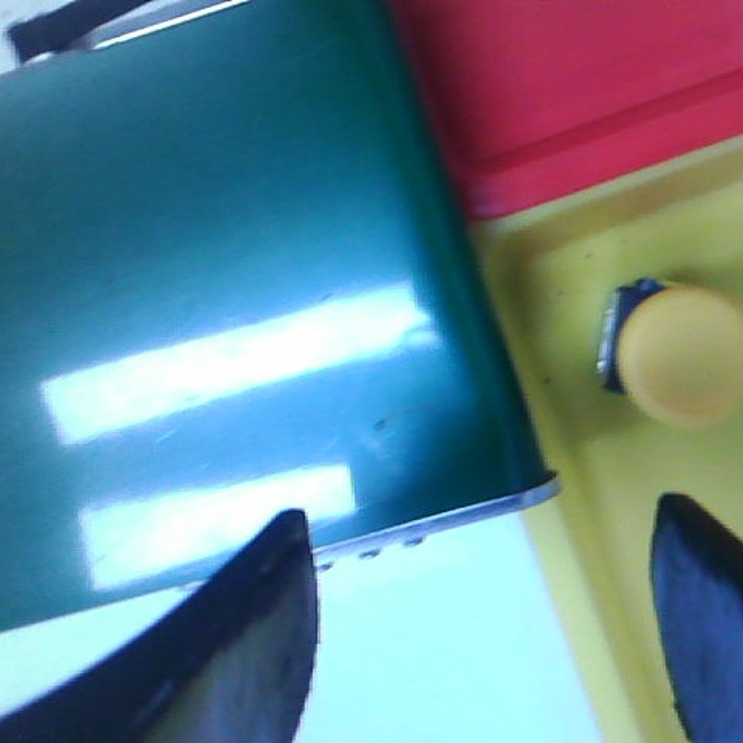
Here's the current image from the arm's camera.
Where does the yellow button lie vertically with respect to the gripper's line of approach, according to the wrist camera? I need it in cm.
up: 0.2
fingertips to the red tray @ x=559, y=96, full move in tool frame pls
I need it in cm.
right: 2.5, up: 6.1, forward: 18.8
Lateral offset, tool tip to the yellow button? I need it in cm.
right: 5.2
